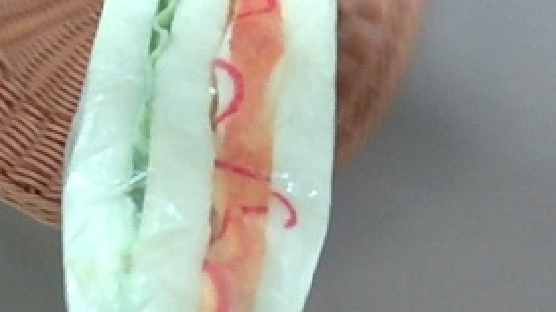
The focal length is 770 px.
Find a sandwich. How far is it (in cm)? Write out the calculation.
Location: (206, 174)
Opposite edges: (61, 225), (323, 244)
Apparent size = sqrt((323 - 61)^2 + (244 - 225)^2) = 263 px
Actual size ≈ 4.6 cm
Distance from the camera = focal length * actual size / apparent size = 770 * 4.6 / 263 = 13.5 cm
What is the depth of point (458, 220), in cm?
43.1
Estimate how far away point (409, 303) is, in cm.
45.0
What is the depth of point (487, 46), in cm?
40.2
